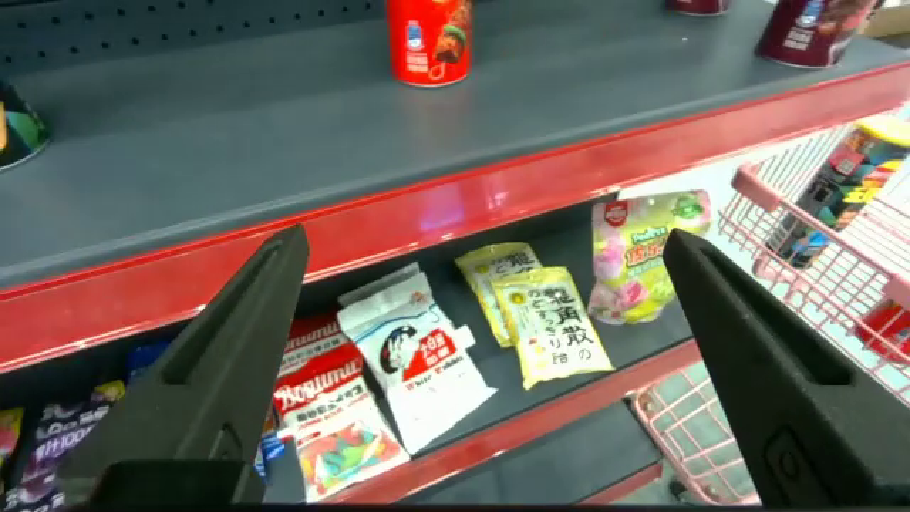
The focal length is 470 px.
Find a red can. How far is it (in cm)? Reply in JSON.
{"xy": [428, 22], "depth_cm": 34.5}
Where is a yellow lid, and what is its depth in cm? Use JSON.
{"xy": [883, 127], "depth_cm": 55.2}
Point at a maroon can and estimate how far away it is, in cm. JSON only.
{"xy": [814, 27], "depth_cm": 37.4}
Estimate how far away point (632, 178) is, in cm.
32.7
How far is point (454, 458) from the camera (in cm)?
60.4
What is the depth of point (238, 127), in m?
0.327
